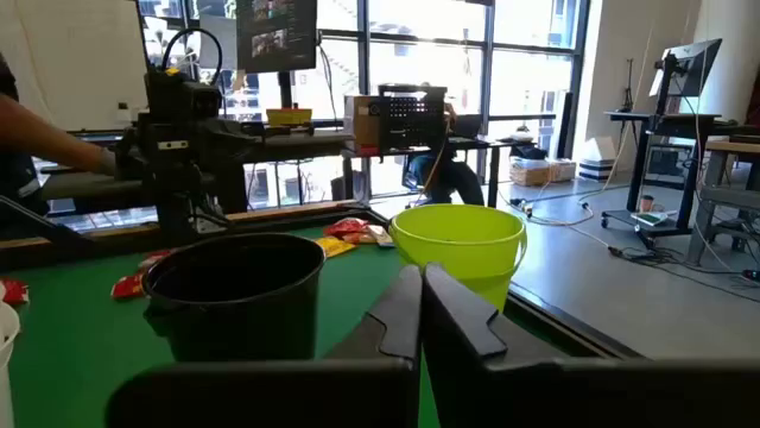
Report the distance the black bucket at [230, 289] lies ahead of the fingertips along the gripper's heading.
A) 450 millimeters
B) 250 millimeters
B

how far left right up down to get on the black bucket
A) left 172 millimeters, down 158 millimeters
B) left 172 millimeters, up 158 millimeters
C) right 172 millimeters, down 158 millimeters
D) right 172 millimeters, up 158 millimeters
A

